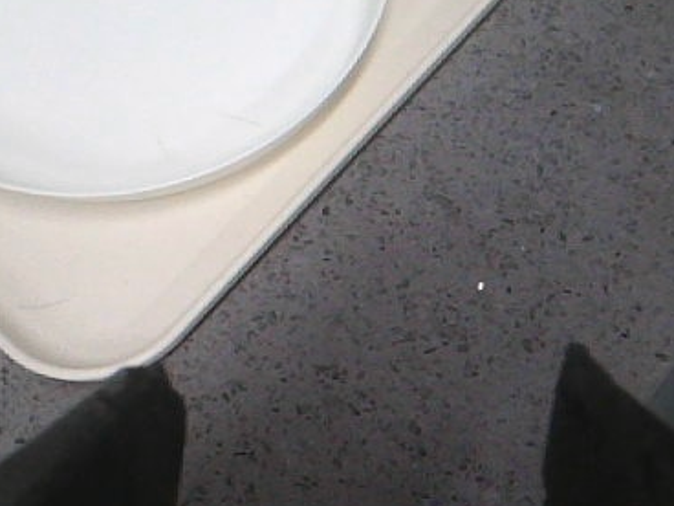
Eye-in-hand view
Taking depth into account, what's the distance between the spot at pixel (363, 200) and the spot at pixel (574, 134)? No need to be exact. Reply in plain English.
Best guess: 0.07 m.
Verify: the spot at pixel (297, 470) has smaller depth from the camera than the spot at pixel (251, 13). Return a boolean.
true
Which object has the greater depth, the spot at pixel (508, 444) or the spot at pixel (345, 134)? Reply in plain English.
Probably the spot at pixel (345, 134).
